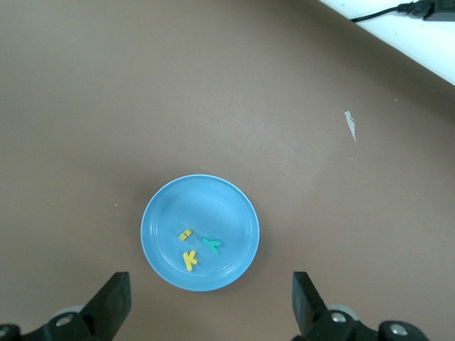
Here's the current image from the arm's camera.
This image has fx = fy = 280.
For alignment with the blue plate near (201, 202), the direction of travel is left.
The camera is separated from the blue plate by 47.3 cm.
